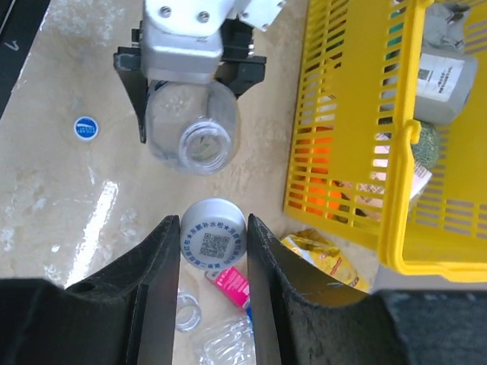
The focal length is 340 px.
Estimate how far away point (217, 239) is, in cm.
14.1
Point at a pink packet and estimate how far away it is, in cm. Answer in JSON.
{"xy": [224, 279], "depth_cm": 49.9}
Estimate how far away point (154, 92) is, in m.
0.219
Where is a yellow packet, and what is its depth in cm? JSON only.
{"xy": [307, 242], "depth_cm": 56.0}
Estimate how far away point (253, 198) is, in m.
0.554
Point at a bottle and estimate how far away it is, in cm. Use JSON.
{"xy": [194, 124], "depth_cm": 19.6}
